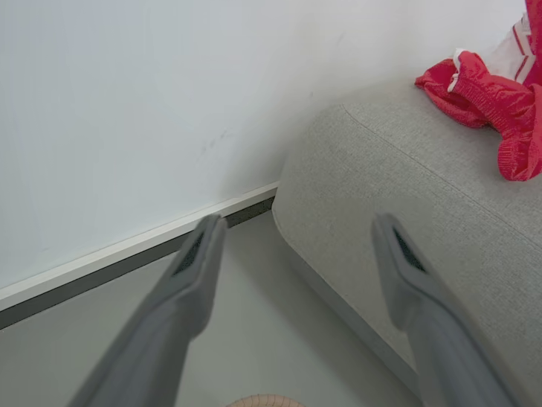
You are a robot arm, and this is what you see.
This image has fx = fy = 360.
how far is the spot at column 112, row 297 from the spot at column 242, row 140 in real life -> 31.1 cm
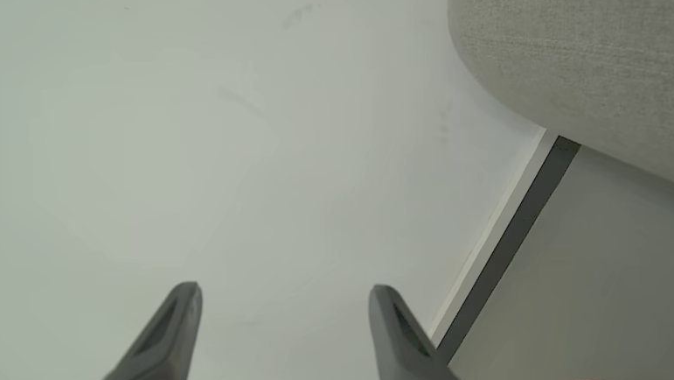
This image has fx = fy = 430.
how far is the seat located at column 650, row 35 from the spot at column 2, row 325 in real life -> 77.6 cm
